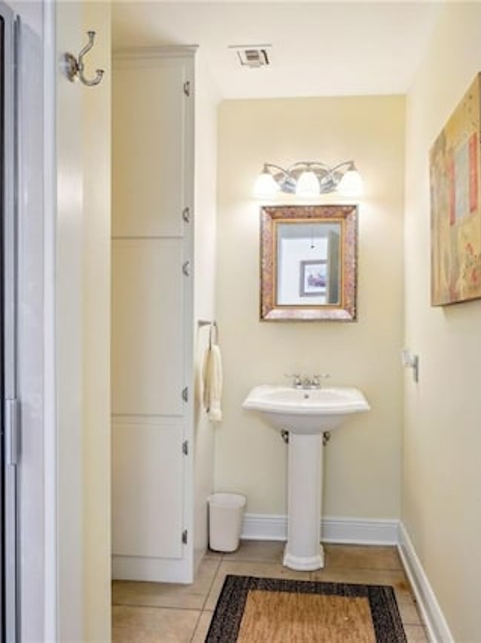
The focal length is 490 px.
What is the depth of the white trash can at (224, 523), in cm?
273.2
